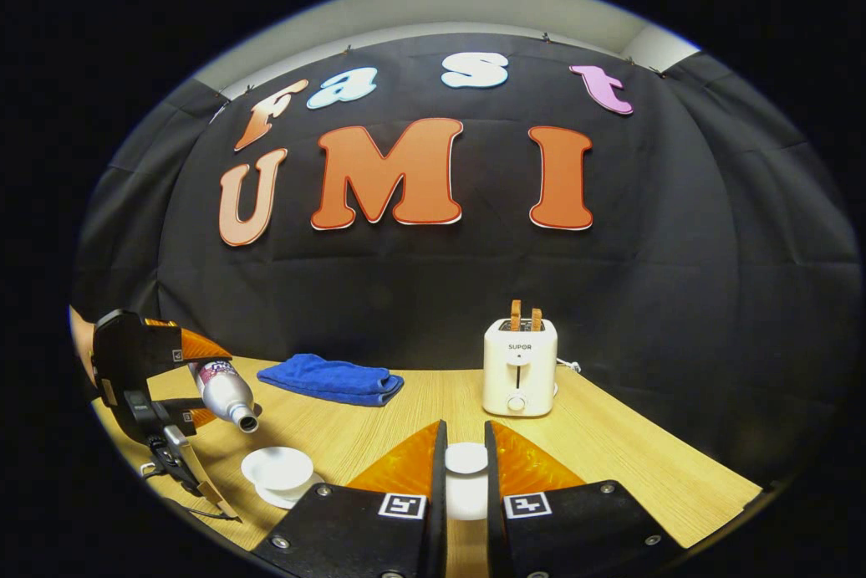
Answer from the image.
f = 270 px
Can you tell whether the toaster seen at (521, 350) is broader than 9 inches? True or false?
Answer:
False
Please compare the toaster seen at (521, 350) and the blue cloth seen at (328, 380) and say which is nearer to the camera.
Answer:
The toaster is closest.
